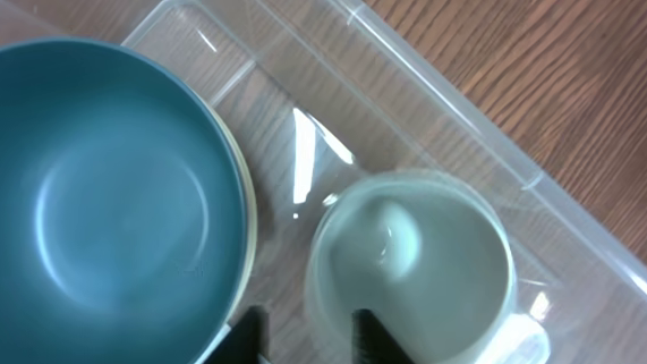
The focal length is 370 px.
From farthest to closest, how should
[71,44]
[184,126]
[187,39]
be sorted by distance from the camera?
[187,39] > [184,126] > [71,44]

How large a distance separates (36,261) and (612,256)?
0.37 m

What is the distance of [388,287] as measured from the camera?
9.42 inches

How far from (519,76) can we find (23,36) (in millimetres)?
352

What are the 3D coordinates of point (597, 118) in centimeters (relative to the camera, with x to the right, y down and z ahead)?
(18.8, -4.3, 25.8)

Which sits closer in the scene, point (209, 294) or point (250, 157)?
point (209, 294)

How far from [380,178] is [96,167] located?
0.588 ft

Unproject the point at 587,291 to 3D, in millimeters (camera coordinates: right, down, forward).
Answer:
(180, 75, 253)

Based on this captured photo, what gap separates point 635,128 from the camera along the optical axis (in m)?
0.26

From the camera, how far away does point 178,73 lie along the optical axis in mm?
253

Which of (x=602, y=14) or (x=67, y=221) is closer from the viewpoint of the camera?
(x=67, y=221)

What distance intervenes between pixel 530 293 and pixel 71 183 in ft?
1.00

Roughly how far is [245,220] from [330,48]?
0.15 meters

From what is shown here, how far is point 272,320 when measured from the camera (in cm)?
25.0

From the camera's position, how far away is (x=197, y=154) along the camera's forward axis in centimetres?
21.6

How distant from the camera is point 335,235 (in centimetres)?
23.6

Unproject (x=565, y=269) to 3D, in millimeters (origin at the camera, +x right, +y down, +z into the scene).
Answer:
(166, 60, 254)

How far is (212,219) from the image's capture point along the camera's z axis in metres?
0.22

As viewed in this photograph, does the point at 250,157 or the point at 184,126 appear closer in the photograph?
the point at 184,126

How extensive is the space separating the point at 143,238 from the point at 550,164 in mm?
274

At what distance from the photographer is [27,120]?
0.18 metres

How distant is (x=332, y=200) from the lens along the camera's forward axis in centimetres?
25.0

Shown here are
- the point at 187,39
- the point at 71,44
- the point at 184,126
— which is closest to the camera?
the point at 71,44
